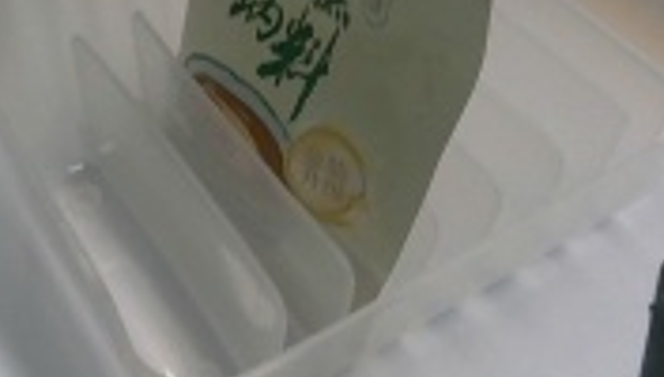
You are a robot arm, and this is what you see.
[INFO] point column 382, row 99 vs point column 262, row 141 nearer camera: point column 382, row 99
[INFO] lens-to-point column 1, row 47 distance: 0.252 meters
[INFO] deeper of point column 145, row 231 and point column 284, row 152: point column 145, row 231
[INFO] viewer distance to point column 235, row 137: 0.240 meters
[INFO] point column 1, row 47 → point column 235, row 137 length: 0.083 meters
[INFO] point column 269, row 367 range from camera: 0.209 meters
